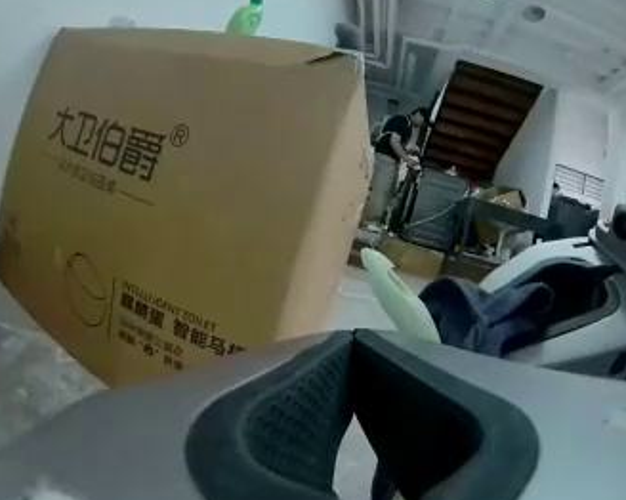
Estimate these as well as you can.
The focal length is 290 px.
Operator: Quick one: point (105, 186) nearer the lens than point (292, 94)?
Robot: No.
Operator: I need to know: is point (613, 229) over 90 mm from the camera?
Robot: Yes.
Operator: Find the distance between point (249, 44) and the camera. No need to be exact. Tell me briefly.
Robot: 372 mm, roughly.
